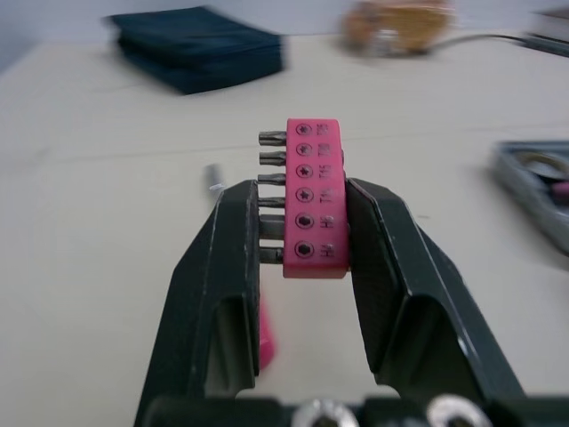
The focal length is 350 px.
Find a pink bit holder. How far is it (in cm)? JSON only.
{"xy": [316, 200], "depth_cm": 8.8}
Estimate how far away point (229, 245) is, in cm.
6.5
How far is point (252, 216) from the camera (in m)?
0.07
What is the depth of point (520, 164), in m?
0.27
